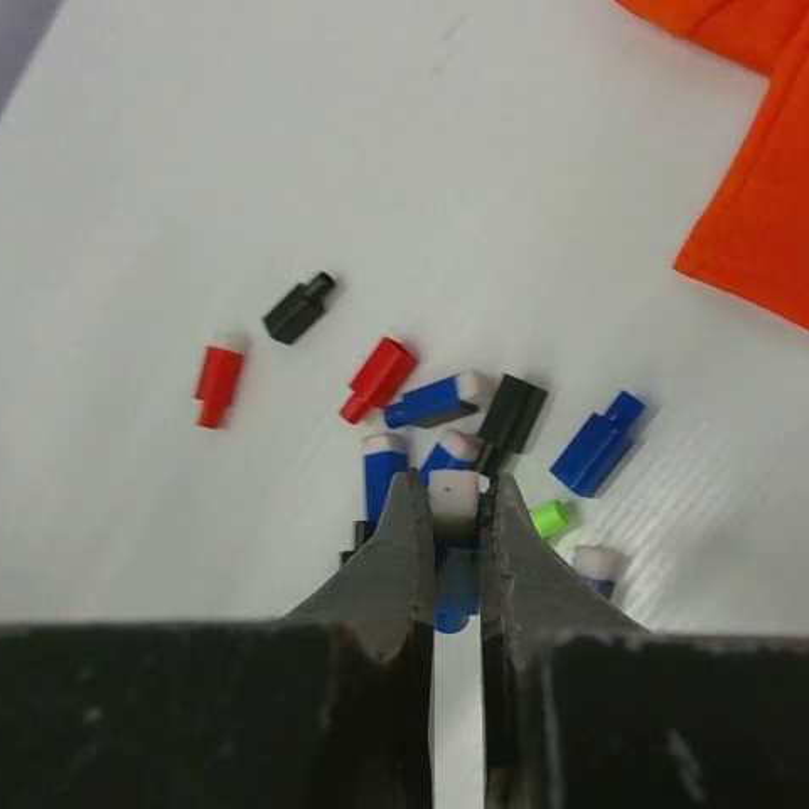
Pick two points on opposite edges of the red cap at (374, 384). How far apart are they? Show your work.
True size ≈ 3.4 cm
Edges: (349, 420), (402, 348)
Size in pixels = sqrt((402 - 349)^2 + (420 - 348)^2) = 89 px
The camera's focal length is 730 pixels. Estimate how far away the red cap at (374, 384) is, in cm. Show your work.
Distance = focal length * true size / size in pixels = 730 * 3.4 / 89 = 27.9 cm
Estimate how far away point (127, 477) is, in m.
0.345
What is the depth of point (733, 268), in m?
0.209
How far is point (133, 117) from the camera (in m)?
0.404
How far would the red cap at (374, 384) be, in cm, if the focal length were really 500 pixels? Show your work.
Distance = focal length * true size / size in pixels = 500 * 3.4 / 89 = 19.1 cm
